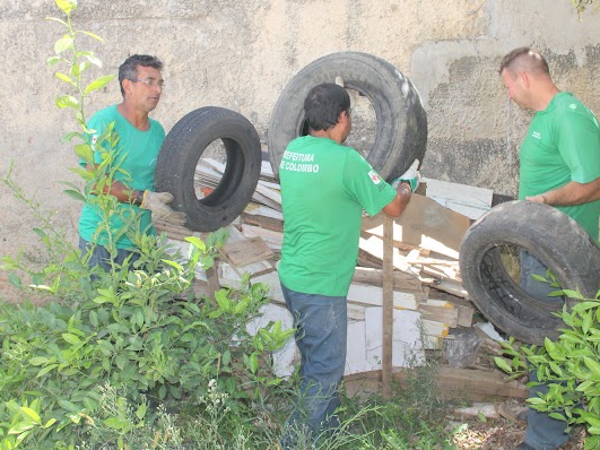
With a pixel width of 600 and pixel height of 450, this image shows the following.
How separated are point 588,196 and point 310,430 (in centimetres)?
185

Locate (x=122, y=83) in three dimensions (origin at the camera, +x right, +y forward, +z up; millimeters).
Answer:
(-1105, 4448, 883)

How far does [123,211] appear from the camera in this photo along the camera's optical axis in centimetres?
406

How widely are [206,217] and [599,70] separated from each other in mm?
3388

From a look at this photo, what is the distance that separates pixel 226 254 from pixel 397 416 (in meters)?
1.53

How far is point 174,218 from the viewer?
4.35 m

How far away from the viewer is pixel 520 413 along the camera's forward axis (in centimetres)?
447

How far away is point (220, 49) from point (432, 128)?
1.95 meters

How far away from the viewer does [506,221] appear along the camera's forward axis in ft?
11.9

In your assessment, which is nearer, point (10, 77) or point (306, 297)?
point (306, 297)

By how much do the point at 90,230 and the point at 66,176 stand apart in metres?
2.42

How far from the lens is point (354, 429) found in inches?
167

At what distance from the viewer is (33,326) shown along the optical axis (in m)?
3.38

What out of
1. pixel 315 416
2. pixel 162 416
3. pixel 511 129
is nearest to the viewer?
pixel 162 416

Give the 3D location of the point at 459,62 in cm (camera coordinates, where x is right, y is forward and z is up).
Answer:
(130, 588, 132)

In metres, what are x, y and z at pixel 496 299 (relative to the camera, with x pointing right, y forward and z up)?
(1.11, 4.09, -0.42)

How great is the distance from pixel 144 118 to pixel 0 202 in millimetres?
2784

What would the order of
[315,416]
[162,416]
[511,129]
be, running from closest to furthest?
[162,416] → [315,416] → [511,129]

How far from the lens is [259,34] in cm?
619

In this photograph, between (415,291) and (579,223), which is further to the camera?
(415,291)

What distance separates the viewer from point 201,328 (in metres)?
3.61

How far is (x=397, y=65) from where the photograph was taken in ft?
19.7

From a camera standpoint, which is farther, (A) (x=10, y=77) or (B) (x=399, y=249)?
(A) (x=10, y=77)
